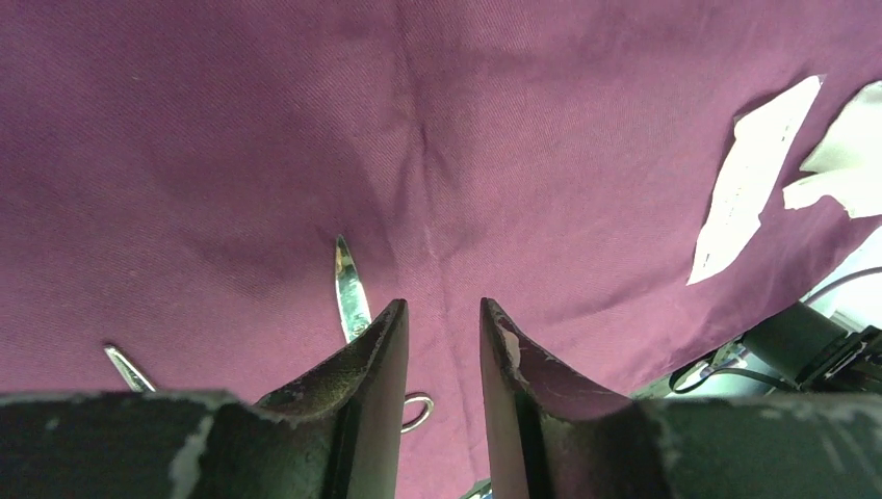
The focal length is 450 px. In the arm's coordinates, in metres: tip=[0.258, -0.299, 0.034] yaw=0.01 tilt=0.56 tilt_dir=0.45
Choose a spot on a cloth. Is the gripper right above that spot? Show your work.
Cloth: pixel (491, 134)
Where the gripper would land: (413, 271)
Offset right in the image: about 0.029 m
Offset up in the image: about 0.047 m
Image right, in the arm's axes = (cos(yaw), sin(yaw)) = (cos(0.01), sin(0.01)) = (1.000, 0.010)
Image up, in the arm's axes = (-sin(yaw), cos(yaw)) = (-0.010, 1.000)
Move = offset right * image right + offset up * image up = 0.029 * (1.000, 0.010) + 0.047 * (-0.010, 1.000) = (0.029, 0.047) m
New position = tip + move = (0.258, -0.299) + (0.029, 0.047) = (0.287, -0.252) m
Length of the move = sqrt(0.029^2 + 0.047^2) = 0.055 m
Lined up (within 0.02 m)? 0.055 >= 0.02, so no
